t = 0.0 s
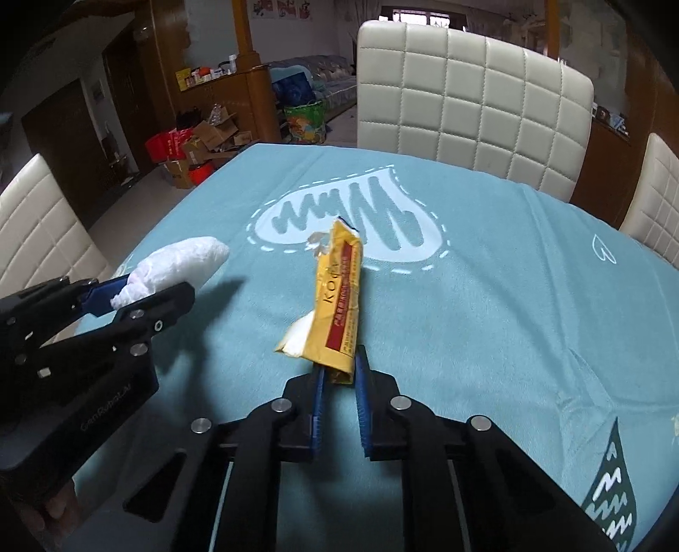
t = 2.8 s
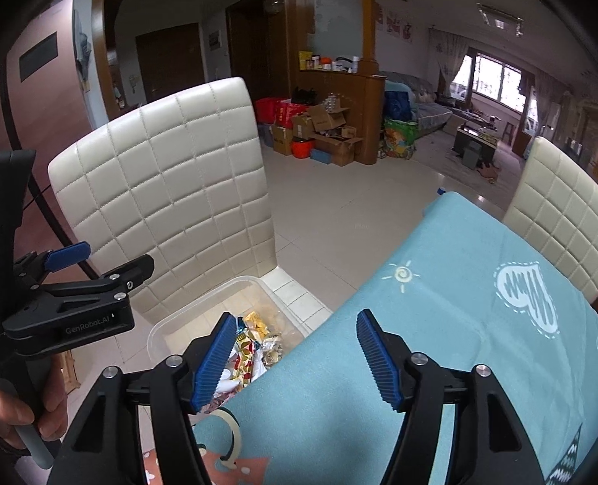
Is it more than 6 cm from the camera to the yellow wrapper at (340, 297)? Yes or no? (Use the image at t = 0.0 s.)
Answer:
yes
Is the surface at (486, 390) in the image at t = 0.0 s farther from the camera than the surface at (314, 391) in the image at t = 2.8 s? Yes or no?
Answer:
no
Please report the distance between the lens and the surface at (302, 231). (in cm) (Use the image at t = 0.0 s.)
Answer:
20.7
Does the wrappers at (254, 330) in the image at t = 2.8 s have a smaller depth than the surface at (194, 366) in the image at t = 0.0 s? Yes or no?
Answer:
no
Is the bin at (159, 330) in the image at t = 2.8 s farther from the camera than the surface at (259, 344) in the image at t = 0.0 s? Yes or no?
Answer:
yes
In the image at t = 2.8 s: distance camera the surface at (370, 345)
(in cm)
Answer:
9.2
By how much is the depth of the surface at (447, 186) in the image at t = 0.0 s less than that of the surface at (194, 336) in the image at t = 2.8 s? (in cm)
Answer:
28.1
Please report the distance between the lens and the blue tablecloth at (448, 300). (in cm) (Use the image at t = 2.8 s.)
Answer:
23.6
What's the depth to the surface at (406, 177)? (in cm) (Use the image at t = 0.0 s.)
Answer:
25.5
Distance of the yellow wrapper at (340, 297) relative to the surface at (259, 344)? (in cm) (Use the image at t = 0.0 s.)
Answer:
6.1
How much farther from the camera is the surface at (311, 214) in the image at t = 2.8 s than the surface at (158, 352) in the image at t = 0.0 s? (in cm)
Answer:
143.7
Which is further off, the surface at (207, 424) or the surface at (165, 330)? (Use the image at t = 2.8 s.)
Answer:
surface at (165, 330)
